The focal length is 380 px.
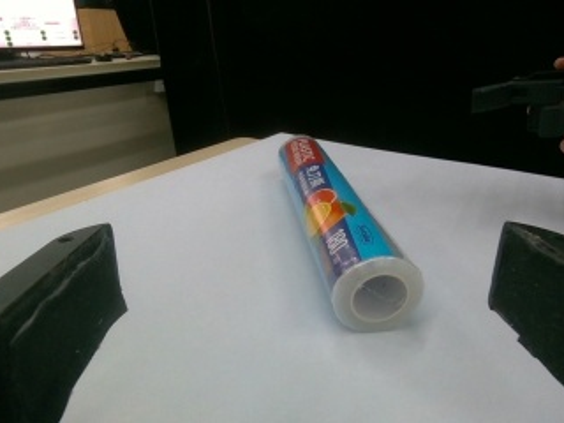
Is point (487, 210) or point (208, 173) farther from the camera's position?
point (208, 173)

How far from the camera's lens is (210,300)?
28.6 cm

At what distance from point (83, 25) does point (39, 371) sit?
7.577 ft

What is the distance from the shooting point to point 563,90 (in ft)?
1.169

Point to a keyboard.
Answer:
(25, 60)

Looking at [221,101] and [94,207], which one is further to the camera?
[221,101]

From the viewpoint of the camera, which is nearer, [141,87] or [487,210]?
[487,210]

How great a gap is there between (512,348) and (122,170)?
5.602 ft

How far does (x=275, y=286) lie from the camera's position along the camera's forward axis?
0.304 metres

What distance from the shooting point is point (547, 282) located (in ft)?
0.251

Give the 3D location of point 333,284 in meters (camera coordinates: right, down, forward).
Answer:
(0.033, 0.046, 0.244)

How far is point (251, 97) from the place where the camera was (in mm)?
1229

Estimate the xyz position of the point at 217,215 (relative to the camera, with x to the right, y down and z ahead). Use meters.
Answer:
(-0.071, 0.005, 0.417)

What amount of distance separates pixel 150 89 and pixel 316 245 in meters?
1.651

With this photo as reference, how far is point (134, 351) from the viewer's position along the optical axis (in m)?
0.239

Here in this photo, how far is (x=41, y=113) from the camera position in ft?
4.486

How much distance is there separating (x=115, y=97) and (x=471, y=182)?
149.0 centimetres

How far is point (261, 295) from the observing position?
293 millimetres
